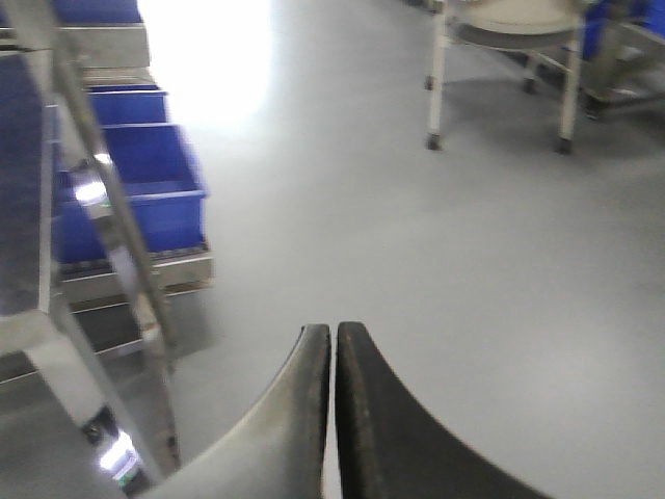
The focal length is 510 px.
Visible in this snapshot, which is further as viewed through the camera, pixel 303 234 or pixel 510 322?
pixel 303 234

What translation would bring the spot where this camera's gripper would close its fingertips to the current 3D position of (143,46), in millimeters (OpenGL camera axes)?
(-322, 349, -766)

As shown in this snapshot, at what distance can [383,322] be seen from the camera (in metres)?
1.40

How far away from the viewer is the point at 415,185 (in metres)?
1.85

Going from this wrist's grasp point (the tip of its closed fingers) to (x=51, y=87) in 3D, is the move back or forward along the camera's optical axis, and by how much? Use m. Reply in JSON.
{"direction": "forward", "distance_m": 0.571}

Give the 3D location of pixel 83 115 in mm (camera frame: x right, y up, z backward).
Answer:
(-408, 192, -852)

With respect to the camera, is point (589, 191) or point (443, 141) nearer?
point (589, 191)

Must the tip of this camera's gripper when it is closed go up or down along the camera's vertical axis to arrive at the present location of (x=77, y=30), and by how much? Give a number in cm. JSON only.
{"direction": "up", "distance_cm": 35.2}

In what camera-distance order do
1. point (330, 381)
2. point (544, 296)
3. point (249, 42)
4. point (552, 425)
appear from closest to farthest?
point (330, 381) < point (552, 425) < point (544, 296) < point (249, 42)

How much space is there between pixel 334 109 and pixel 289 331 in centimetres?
122.0

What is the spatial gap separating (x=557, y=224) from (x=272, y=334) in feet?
3.26

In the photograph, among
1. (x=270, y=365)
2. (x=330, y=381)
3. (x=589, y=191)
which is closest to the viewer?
(x=330, y=381)

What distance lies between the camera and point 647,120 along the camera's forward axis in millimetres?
2159

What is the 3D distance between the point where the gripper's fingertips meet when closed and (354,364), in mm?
26

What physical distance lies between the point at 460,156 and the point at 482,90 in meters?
0.57

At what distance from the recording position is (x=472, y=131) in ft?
6.97

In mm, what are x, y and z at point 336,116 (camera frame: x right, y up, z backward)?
(18, 502, -2236)

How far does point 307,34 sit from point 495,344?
7.264 feet

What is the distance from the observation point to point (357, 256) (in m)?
1.58

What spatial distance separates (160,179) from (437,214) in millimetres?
889

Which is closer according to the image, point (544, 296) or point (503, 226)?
point (544, 296)

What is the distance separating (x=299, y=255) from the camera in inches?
62.66

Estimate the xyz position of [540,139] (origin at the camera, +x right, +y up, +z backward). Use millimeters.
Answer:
(835, 370, -2067)

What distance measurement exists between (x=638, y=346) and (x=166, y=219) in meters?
1.22

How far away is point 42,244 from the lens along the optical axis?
45.9 centimetres

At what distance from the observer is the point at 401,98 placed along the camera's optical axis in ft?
7.70

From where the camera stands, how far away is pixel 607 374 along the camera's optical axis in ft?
4.18
